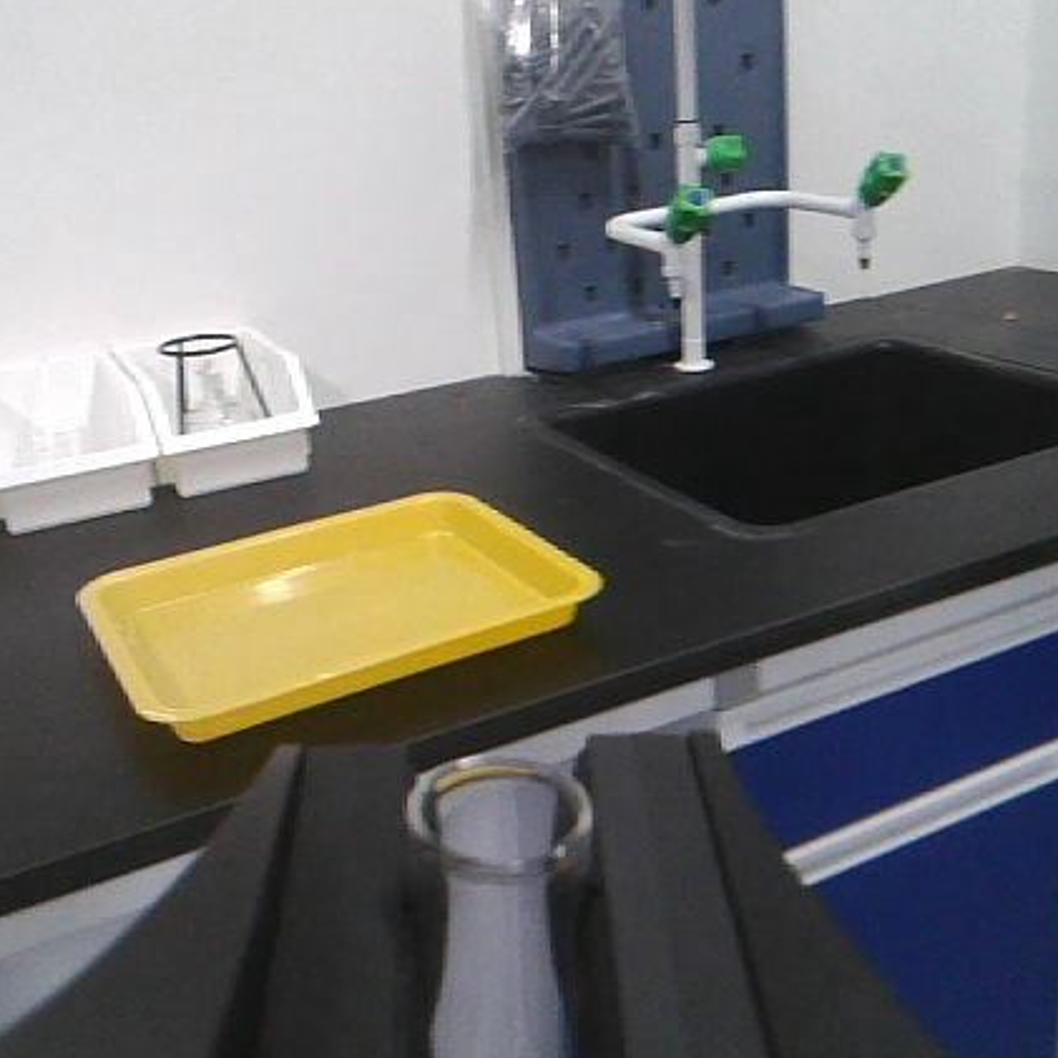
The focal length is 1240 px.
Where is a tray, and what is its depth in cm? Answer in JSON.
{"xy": [247, 632], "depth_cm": 91.4}
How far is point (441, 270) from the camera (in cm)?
147.8
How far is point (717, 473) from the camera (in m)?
1.465
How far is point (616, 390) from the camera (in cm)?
142.2
